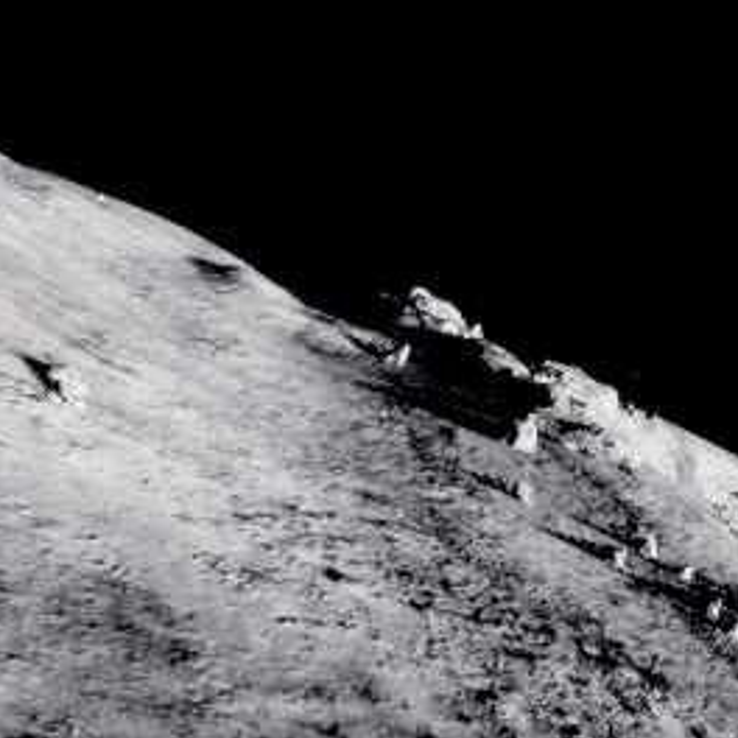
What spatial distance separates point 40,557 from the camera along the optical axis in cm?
1423

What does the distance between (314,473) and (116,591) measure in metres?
26.6

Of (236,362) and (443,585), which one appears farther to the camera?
(236,362)

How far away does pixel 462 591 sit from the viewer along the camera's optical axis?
32.1m

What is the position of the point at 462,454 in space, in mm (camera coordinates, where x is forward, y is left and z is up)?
(70183, -6519, -6403)

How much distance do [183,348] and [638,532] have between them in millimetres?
35291

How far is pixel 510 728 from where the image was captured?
65.9 ft

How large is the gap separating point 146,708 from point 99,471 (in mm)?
11295

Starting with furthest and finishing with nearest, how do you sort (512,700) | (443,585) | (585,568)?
(585,568) > (443,585) > (512,700)

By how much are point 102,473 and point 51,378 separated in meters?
5.33

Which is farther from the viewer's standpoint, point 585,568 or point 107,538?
point 585,568

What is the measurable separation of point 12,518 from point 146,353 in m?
32.8

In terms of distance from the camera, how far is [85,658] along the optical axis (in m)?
11.4

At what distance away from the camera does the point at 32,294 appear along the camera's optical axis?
3995 cm

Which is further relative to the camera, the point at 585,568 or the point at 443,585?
the point at 585,568

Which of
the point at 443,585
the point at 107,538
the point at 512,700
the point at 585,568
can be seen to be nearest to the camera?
the point at 107,538

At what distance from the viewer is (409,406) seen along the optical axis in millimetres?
80497

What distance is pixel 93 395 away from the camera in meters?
28.2

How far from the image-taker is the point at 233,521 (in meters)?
25.0

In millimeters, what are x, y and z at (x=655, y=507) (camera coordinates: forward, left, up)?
(77795, -22283, -11074)

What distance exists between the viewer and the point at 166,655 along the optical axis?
527 inches

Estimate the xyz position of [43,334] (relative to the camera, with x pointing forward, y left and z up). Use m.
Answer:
(30.93, 11.88, 1.25)

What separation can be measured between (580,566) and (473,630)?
27095mm
